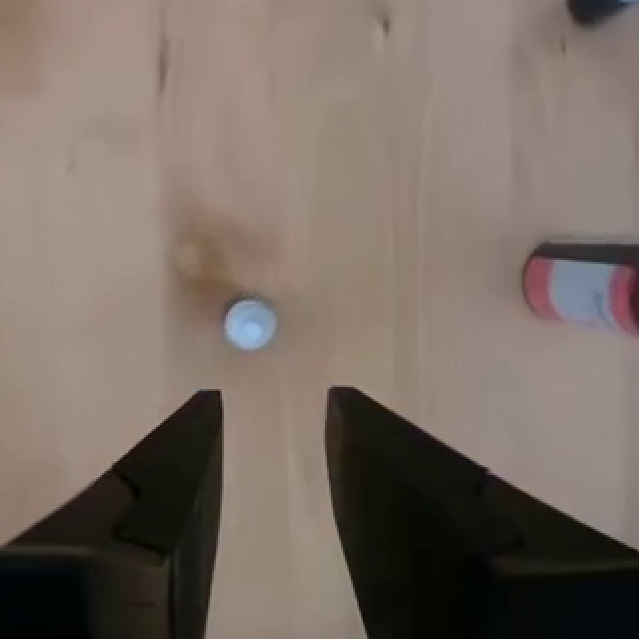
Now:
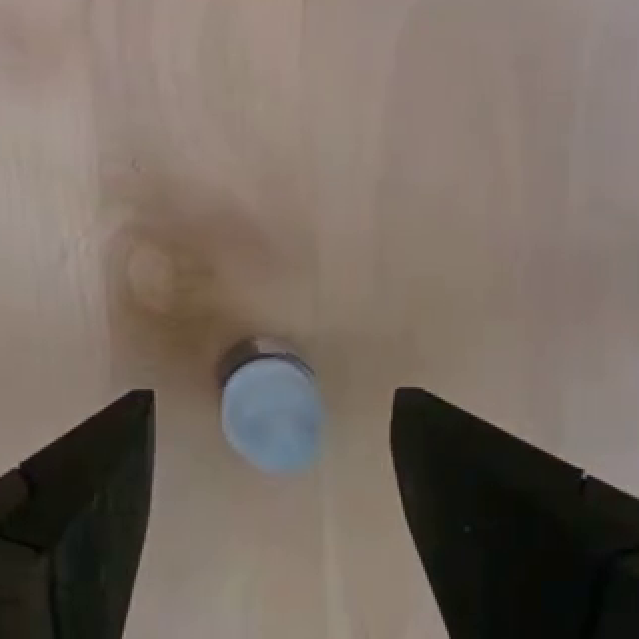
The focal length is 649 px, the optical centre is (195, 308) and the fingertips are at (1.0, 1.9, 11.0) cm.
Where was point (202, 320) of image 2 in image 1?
[216, 284]
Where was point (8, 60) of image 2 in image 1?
[113, 142]
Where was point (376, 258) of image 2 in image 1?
[310, 248]
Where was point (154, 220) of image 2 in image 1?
[191, 229]
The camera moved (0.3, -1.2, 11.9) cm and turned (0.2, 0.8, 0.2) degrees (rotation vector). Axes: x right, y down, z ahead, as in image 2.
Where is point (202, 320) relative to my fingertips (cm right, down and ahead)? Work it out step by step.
Same point in image 1: (216, 284)
Lens distortion: small
With the camera's turn undone = (216, 284) rotated by (-0.2, -0.8, -0.2) degrees = (207, 286)
Parallax in y = 286 - 320 = -34 px
Pixels from centre = 286 - 308 = -22 px
Depth = (focal length * move down - pixels from centre * move ahead) / parallax = (649 * (-1.2) - (-22) * 11.9) / (-34) = (-778.8 - (-261.8)) / (-34) = -517 / (-34) = 15.2 cm
Right of the camera = (x - centre x) * depth / focal length = (202 - 195) * 15.2 / 649 = 0.2 cm
Down from the camera = (y - centre y) * depth / focal length = (320 - 308) * 15.2 / 649 = 0.3 cm
Offset = (right, down, depth) - fingertips = (0.2, 0.3, 15.2) - (1.0, 1.9, 11.0) = (-0.8, -1.6, 4.2) cm
Between the fingers? no
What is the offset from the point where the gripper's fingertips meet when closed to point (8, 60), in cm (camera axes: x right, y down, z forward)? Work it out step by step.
Same point in image 1: (113, 142)
Lens distortion: small
With the camera's turn undone = (113, 142) rotated by (-0.2, -0.8, -0.2) degrees = (103, 144)
Parallax in x = 103 - 8 = 95 px
Pixels from centre = 103 - 195 = -92 px
Depth = (focal length * move right - pixels from centre * move ahead) / parallax = (649 * 0.3 - (-92) * 11.9) / 95 = (194.7 - (-1094.8)) / 95 = 1289.5 / 95 = 13.6 cm
Right of the camera = (x - centre x) * depth / focal length = (8 - 195) * 13.6 / 649 = -3.9 cm
Down from the camera = (y - centre y) * depth / focal length = (60 - 308) * 13.6 / 649 = -5.2 cm
Offset = (right, down, depth) - fingertips = (-3.9, -5.2, 13.6) - (1.0, 1.9, 11.0) = (-4.9, -7.1, 2.6) cm
Between the fingers? no
